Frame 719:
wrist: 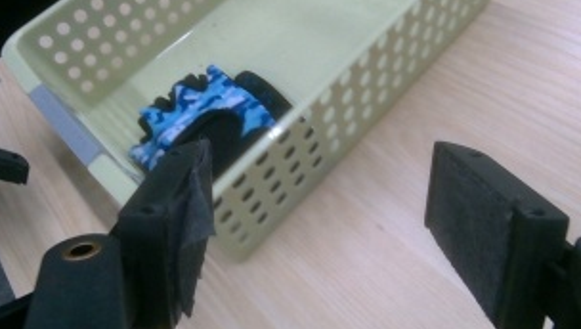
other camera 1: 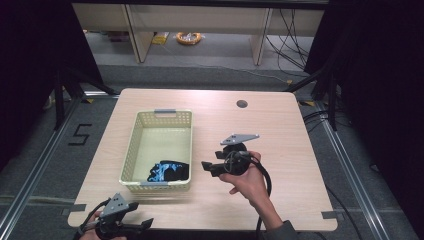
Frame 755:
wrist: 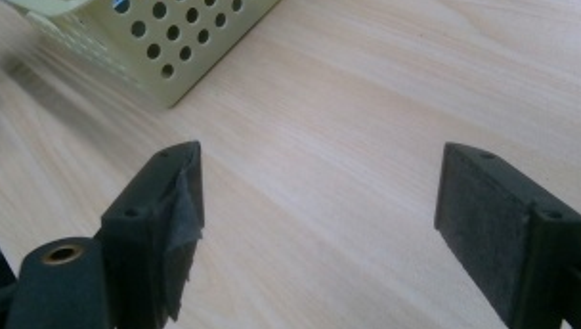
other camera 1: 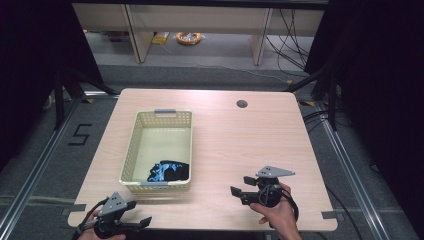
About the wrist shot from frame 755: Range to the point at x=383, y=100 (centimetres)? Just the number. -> 20.2
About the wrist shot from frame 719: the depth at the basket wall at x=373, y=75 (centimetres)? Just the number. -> 21.9
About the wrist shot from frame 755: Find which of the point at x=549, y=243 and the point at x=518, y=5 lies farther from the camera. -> point at x=518, y=5
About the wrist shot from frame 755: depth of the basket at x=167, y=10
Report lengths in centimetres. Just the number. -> 21.0
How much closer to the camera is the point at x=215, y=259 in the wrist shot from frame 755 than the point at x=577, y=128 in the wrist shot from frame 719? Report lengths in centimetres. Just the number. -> 5.3
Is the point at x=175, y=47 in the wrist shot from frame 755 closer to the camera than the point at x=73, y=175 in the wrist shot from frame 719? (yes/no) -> yes
